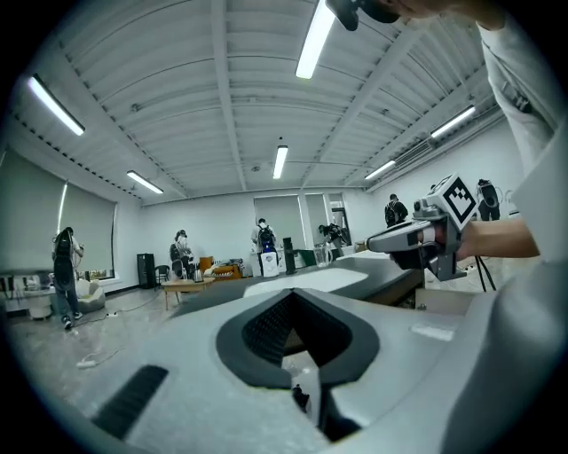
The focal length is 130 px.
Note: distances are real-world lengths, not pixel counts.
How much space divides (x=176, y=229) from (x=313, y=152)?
4.679m

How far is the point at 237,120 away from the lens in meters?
1.801

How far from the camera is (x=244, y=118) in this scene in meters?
1.796

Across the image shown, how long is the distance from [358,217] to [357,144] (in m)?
3.006

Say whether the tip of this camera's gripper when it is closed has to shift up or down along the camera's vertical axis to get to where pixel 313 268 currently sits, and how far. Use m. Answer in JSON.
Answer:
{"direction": "down", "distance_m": 0.189}

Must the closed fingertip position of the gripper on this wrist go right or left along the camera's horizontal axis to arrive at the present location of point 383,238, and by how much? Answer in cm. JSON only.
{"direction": "right", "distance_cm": 14.5}

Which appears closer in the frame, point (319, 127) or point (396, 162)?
point (319, 127)

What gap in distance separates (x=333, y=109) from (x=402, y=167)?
11.000 ft

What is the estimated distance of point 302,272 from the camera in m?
0.649

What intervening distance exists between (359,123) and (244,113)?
2181mm

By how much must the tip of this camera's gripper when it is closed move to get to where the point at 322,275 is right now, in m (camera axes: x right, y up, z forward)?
(0.143, -0.167, 0.437)

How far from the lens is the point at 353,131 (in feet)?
7.709

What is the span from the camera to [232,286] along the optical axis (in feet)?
1.748

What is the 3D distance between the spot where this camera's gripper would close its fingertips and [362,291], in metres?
0.293

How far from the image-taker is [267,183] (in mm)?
4333

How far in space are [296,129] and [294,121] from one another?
192mm

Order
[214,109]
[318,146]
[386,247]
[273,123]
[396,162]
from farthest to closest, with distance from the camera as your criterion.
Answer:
[396,162], [318,146], [273,123], [214,109], [386,247]

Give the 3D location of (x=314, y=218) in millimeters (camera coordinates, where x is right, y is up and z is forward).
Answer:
(988, 207, 4801)

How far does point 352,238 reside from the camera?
4815mm

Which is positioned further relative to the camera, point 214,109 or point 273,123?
point 273,123

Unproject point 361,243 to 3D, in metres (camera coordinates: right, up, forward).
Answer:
(2.633, -0.682, 4.386)

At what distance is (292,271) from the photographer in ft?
2.180

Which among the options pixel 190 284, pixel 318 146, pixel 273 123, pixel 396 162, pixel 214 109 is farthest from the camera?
pixel 396 162

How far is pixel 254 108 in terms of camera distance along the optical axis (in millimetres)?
1651

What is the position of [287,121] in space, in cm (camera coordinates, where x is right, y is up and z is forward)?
(1.0, 181.1, 200.9)

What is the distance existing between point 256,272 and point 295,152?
10.626 ft

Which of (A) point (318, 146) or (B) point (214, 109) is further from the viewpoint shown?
(A) point (318, 146)
